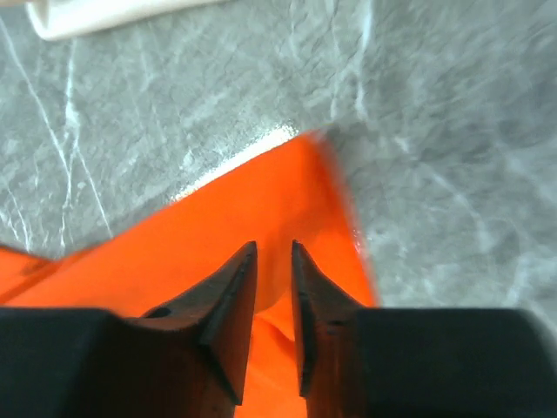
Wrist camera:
Depth-wise, the spot at pixel 536,288 or the spot at pixel 98,388: which comes first?
Answer:
The spot at pixel 98,388.
Which is nearer to the camera, would you say: the spot at pixel 312,88 or the spot at pixel 469,345?
Answer:
The spot at pixel 469,345.
How much more distant than the spot at pixel 494,193 is the spot at pixel 103,232? Roughly is fine.
Answer:
10 centimeters.
I want to know how far the spot at pixel 523,230 is from the spot at pixel 494,193. Roughly is fine.
Answer:
3 centimeters.
